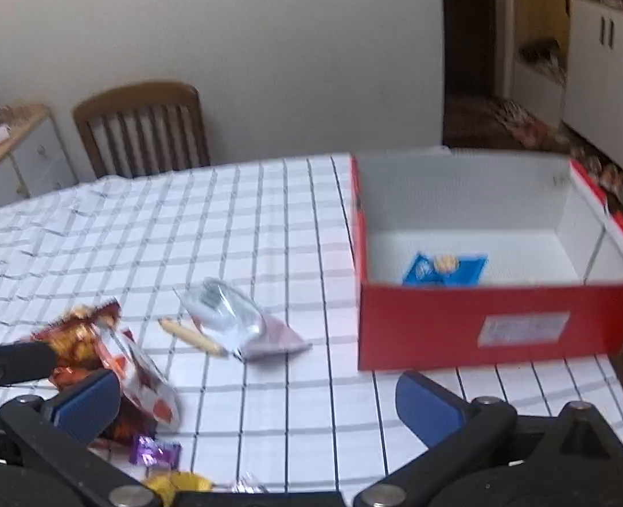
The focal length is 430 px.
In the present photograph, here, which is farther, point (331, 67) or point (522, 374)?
point (331, 67)

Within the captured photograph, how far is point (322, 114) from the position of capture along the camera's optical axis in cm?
133.0

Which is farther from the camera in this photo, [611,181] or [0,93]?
[611,181]

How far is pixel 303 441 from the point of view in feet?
1.051

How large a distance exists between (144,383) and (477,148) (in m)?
2.495

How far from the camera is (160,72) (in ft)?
3.834

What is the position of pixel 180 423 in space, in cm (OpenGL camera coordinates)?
(-11.1, -14.7, -33.7)

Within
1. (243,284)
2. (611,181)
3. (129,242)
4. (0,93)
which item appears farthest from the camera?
(611,181)

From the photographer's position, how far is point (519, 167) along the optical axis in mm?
455

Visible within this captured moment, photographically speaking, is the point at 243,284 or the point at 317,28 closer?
the point at 243,284

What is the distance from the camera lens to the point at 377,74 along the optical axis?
4.161 feet

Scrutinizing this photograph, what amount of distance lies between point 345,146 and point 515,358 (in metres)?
1.156

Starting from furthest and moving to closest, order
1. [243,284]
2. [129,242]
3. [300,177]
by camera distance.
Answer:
[300,177], [129,242], [243,284]

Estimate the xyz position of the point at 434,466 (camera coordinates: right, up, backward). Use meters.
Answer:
(0.022, -0.036, -0.066)

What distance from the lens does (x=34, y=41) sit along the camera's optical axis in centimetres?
101.2

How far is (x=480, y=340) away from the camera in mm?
333

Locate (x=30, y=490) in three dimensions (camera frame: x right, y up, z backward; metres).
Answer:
(-0.041, -0.035, -0.046)

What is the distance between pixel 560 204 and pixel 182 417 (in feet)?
1.625

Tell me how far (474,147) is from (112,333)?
2472 mm

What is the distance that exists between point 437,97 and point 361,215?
1143 millimetres

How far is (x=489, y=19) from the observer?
257.3 centimetres

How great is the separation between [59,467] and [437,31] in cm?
142.9

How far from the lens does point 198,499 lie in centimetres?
5.3
